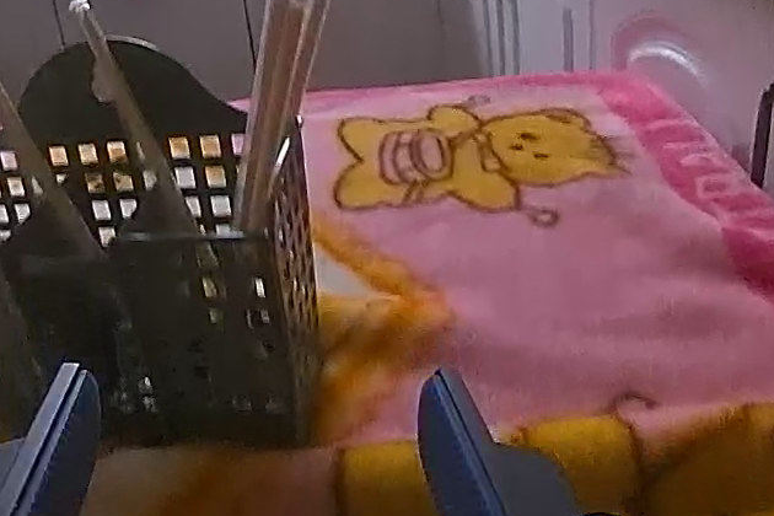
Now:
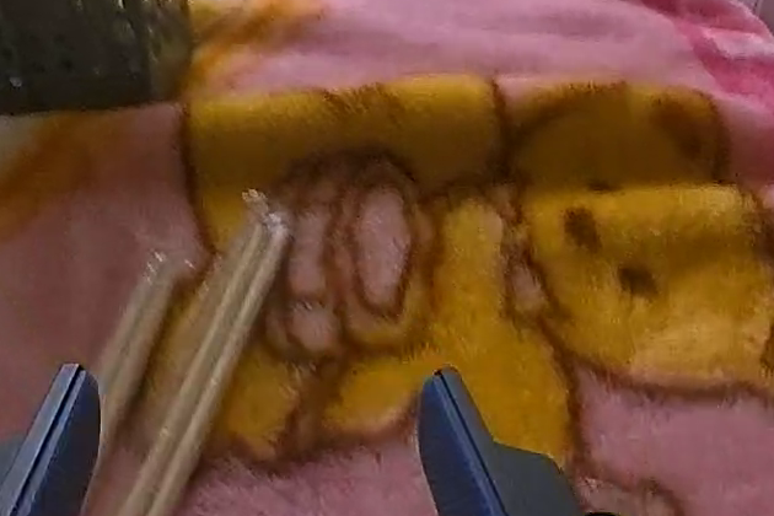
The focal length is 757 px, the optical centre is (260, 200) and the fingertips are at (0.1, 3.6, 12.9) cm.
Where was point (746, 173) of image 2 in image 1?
out of view
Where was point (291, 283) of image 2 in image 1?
out of view
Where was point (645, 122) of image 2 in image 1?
[765, 449]
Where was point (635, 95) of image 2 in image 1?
[757, 423]
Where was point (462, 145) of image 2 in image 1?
[603, 493]
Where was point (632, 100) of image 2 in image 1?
[754, 429]
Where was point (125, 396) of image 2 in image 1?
out of view
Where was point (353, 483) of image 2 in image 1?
out of view
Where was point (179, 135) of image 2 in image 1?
[333, 488]
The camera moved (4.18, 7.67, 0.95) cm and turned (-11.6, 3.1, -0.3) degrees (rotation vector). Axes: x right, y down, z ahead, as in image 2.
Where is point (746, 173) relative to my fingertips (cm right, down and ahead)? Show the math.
Match in image 1: out of view, so can't triangulate
Depth by eye ≈ 23.5 cm
Right of the camera ≈ 17.7 cm
Down from the camera ≈ -1.0 cm
Offset = (right, down, depth) - fingertips = (17.7, -1.0, 23.5) - (0.1, 3.6, 12.9) = (17.6, -4.6, 10.6) cm
Between the fingers? no
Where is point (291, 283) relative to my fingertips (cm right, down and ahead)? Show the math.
Match in image 1: out of view, so can't triangulate
Depth by eye ≈ 22.8 cm
Right of the camera = (x - centre x) * depth / focal length = (291 - 260) * 22.8 / 757 = 0.9 cm
Down from the camera = (y - centre y) * depth / focal length = (283 - 200) * 22.8 / 757 = 2.5 cm
Offset = (right, down, depth) - fingertips = (0.9, 2.5, 22.8) - (0.1, 3.6, 12.9) = (0.8, -1.1, 9.9) cm
Between the fingers? no
